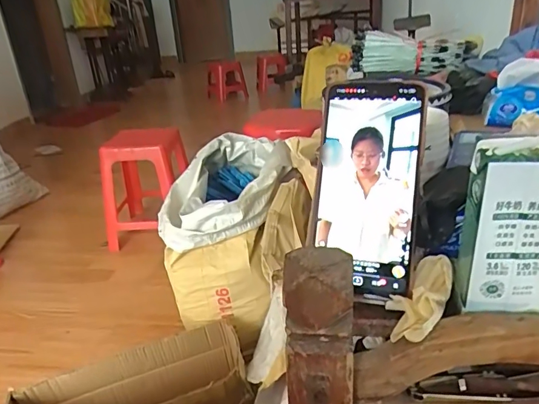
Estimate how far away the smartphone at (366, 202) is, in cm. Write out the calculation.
Edge pixels: (376, 81), (356, 293)
Real size parallel to the image plane ≈ 16.3 cm
Size in pixels = √((376 − 356)² + (293 − 81)²) = 213 px
Focal length ≈ 460 px
Distance from the camera = focal length × real size ÷ size in pixels = 460 × 16.3 ÷ 213 = 35.2 cm
